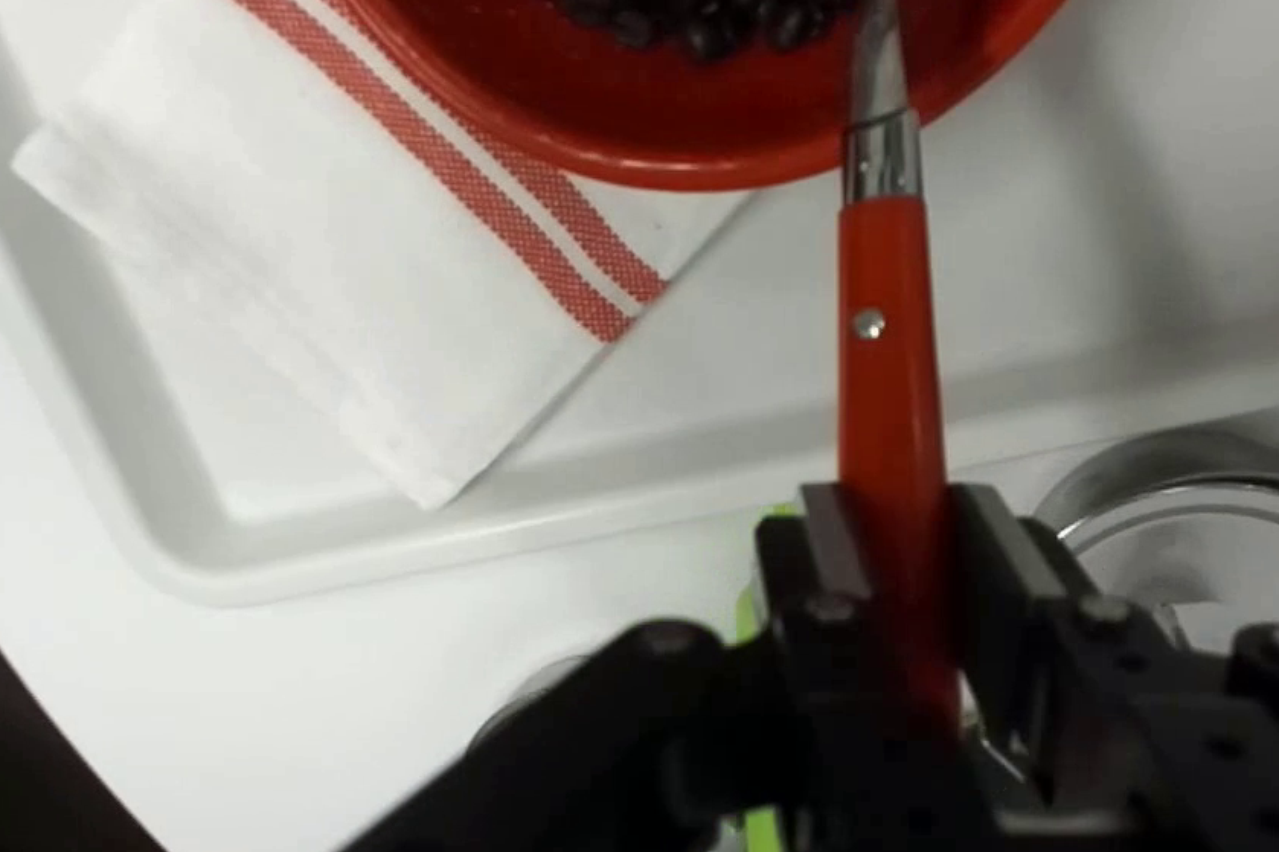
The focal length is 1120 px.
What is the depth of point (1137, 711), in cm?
10.3
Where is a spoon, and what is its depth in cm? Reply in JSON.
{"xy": [901, 422], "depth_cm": 16.4}
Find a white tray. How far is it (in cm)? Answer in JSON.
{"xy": [1273, 209], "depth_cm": 27.7}
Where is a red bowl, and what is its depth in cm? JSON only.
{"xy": [636, 118], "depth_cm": 24.3}
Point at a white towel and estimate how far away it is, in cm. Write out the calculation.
Pixel: (426, 270)
Opposite edges: (131, 18), (591, 359)
Size in pixels = √((591 - 131)² + (359 - 18)²) = 573 px
Physical size ≈ 14.6 cm
Depth = focal length × physical size / size in pixels = 1120 × 14.6 / 573 = 28.5 cm
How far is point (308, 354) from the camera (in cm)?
31.5
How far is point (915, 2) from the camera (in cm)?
24.0
